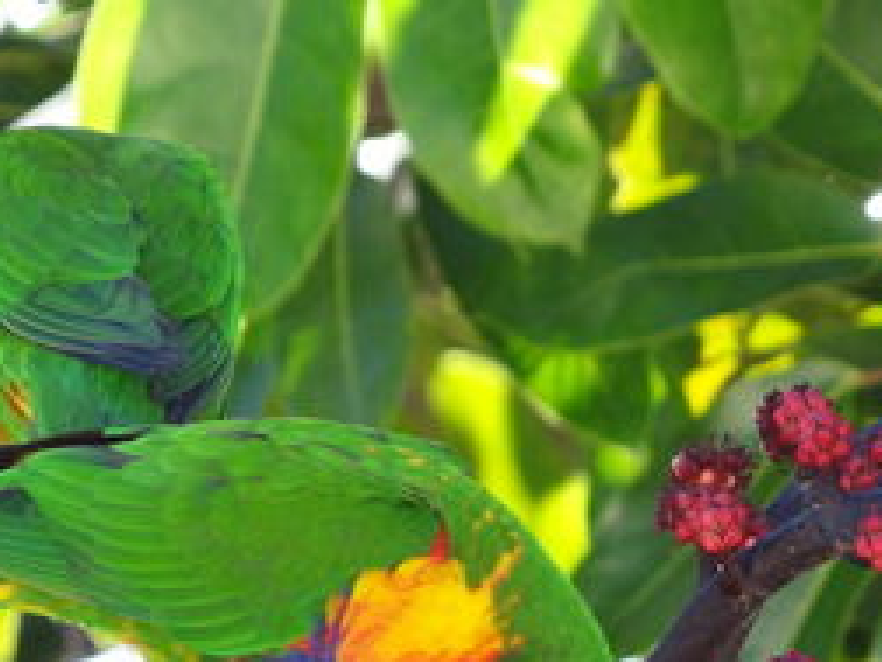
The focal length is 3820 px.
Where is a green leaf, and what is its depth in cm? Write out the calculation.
Location: (663, 260)
Edges: (460, 295), (880, 229)
Span in pixels = √((880 - 460)² + (295 - 229)²) = 425 px
Actual span ≈ 13.5 cm
Distance from the camera = focal length × actual span / span in pixels = 3820 × 13.5 / 425 = 121.3 cm
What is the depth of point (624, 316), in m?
1.21
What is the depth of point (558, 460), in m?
1.51
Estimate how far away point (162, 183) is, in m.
0.90
